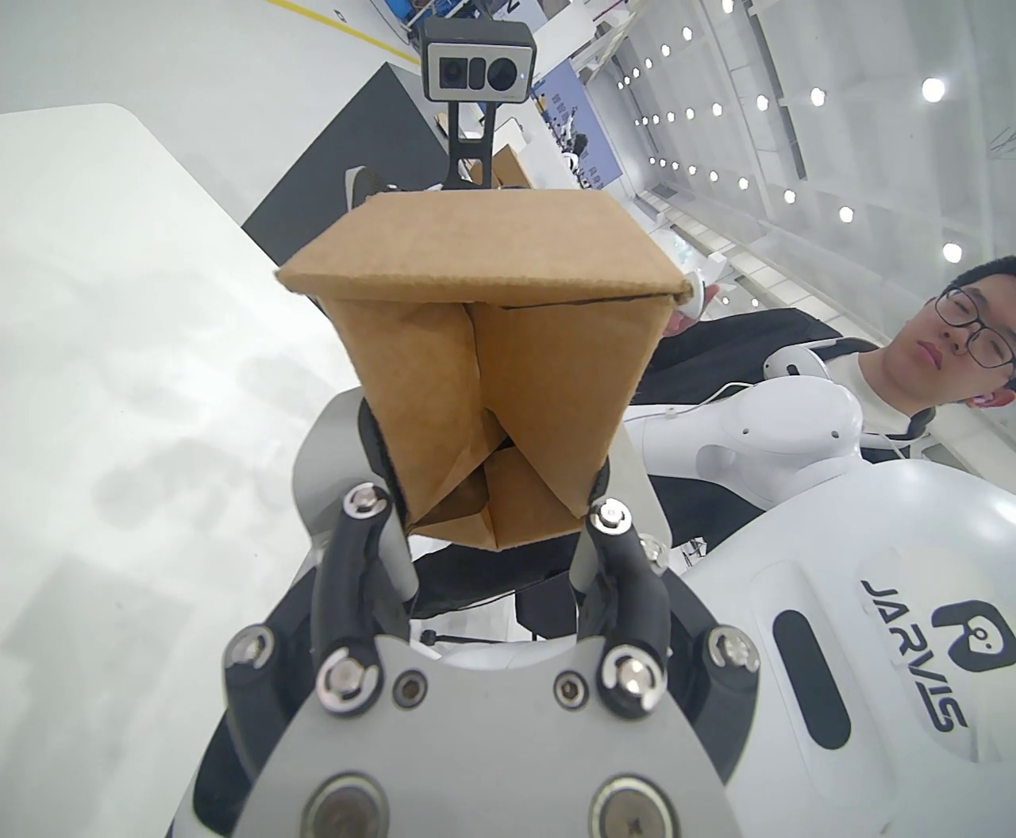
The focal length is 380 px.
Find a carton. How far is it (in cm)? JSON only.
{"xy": [488, 286], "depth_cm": 6.5}
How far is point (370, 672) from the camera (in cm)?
5.8
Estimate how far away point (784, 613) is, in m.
0.215
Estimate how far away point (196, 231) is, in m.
0.518
